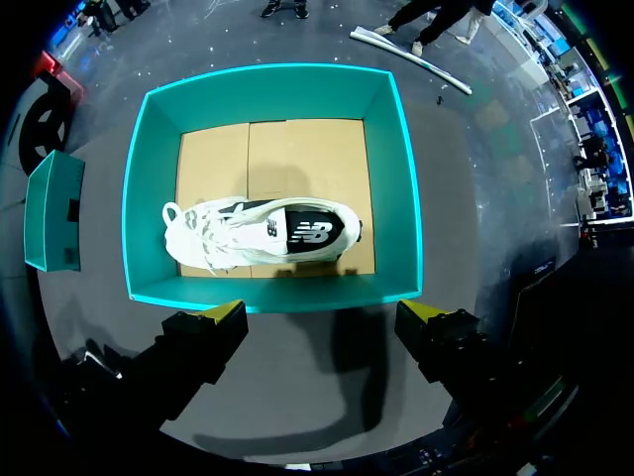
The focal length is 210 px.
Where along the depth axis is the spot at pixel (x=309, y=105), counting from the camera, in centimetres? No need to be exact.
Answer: Approx. 31 cm
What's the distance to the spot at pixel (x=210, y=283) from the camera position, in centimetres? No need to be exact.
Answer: Approx. 28 cm
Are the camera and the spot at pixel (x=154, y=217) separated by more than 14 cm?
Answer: Yep
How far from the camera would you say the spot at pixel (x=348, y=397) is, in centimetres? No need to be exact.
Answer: Approx. 34 cm
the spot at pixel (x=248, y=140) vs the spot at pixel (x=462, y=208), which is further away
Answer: The spot at pixel (x=462, y=208)
